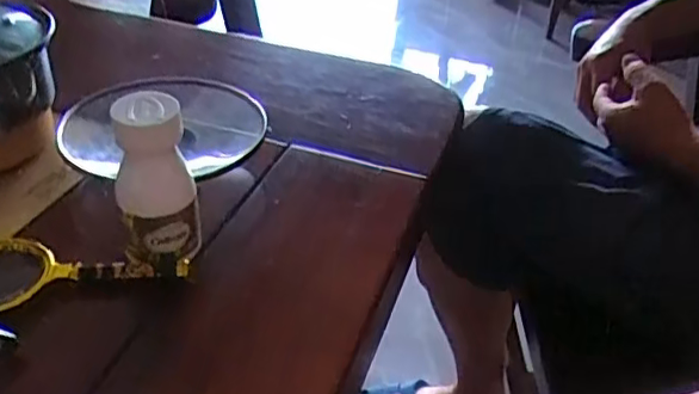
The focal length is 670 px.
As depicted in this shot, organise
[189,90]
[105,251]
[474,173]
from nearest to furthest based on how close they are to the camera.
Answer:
1. [105,251]
2. [189,90]
3. [474,173]

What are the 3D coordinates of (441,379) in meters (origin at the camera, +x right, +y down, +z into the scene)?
(0.175, 0.345, 1.268)

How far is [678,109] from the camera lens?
0.784m

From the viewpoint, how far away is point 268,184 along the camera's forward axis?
1.970 ft

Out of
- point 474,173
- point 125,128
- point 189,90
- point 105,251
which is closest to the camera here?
point 125,128

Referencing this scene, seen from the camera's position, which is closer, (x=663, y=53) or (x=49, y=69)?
(x=49, y=69)

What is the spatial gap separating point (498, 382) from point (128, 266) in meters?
0.788

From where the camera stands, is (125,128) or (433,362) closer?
(125,128)

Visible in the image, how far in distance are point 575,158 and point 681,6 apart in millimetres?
393

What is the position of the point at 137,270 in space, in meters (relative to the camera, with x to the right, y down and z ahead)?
(-0.136, 0.047, 0.428)

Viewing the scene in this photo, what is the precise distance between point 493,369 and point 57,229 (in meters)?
0.739

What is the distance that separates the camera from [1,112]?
53.0 centimetres

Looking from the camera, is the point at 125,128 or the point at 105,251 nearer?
the point at 125,128

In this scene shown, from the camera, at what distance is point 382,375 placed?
1263 millimetres

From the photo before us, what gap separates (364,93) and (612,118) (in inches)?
11.98

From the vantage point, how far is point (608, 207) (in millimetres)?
715

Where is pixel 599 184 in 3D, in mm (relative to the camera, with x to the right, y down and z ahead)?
(268, -13, 717)

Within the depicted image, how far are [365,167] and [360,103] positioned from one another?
0.118 m

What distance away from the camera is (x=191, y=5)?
46.70 inches

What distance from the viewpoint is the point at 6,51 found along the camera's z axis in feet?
1.739

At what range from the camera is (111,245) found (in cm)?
52.0

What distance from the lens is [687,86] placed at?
3.433ft

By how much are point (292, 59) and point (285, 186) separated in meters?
0.196
